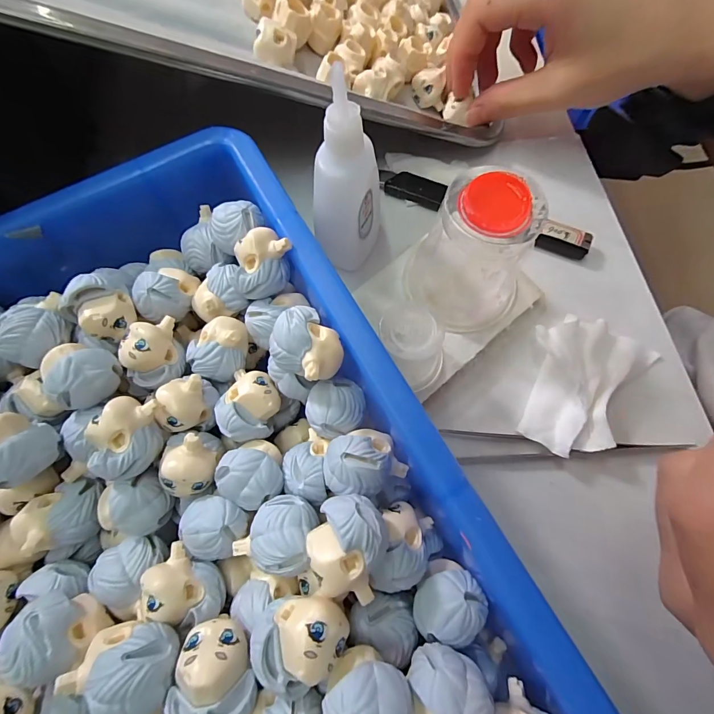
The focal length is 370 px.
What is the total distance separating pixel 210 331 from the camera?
0.151 metres

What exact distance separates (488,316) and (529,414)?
53 mm

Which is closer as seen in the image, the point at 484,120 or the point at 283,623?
the point at 283,623

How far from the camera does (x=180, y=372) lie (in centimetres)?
15.4

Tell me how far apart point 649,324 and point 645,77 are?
0.407 feet

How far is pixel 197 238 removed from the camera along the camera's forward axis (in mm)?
167

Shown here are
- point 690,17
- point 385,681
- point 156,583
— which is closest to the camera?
point 385,681

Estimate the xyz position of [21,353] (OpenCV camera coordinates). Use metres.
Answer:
(-0.127, -0.001, 0.138)

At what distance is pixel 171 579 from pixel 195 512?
2.0 centimetres

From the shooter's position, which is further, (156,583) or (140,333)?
(140,333)

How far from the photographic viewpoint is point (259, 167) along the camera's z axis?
160 millimetres

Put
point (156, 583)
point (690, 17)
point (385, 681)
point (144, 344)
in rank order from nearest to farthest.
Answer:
1. point (385, 681)
2. point (156, 583)
3. point (144, 344)
4. point (690, 17)

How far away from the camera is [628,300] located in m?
0.205

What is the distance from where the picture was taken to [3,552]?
13.5cm

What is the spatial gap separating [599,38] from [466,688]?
26.4 centimetres

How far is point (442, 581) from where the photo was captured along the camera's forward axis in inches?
4.66

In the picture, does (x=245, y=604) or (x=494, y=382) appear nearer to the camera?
(x=245, y=604)

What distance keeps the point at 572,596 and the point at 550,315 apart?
13.5 cm

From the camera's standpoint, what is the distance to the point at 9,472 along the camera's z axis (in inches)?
4.71

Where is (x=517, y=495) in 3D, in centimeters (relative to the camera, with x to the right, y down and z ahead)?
(7.6, 6.6, 17.3)

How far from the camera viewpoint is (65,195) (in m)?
0.157

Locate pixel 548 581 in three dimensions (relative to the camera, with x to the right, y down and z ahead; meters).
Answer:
(0.084, 0.098, 0.160)

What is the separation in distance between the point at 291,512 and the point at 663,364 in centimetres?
20.1
